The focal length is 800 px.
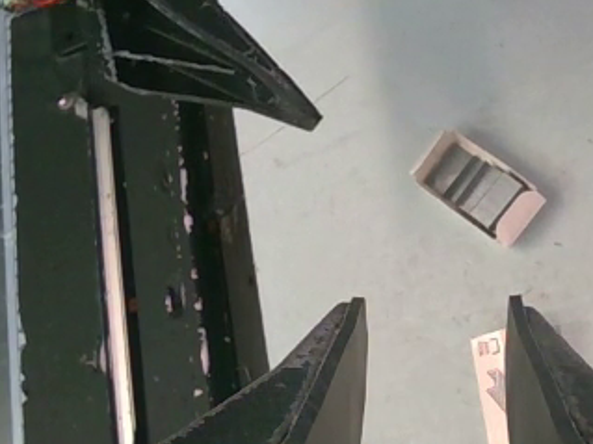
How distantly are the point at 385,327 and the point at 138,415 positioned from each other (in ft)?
0.485

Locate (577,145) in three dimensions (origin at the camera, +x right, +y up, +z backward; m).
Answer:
(0.136, 0.037, -0.372)

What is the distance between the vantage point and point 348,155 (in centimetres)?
43.2

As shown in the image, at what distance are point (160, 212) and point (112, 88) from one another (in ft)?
0.308

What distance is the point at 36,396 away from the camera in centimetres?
48.2

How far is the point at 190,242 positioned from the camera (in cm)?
46.4

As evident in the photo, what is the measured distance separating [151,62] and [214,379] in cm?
18.2

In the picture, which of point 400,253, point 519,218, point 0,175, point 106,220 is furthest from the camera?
point 0,175

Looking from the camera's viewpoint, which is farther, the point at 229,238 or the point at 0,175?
the point at 0,175

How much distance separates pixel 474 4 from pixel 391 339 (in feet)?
0.597

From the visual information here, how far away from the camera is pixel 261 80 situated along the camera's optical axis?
12.40 inches

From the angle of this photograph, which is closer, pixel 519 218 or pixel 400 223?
pixel 519 218

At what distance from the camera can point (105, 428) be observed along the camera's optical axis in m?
0.455

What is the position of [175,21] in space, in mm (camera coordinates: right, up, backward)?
(-39, 68, -284)

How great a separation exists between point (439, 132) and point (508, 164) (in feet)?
0.137

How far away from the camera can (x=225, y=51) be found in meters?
0.300

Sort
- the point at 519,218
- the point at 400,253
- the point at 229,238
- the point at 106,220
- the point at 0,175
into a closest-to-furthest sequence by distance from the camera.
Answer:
the point at 519,218 < the point at 400,253 < the point at 229,238 < the point at 106,220 < the point at 0,175

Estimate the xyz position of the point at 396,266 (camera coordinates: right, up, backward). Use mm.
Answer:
(51, -22, -402)

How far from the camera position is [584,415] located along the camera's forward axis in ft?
0.287

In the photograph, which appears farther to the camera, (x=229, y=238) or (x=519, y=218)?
(x=229, y=238)

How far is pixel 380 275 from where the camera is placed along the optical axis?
1.329ft

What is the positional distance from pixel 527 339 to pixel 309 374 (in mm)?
37

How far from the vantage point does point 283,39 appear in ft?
1.548
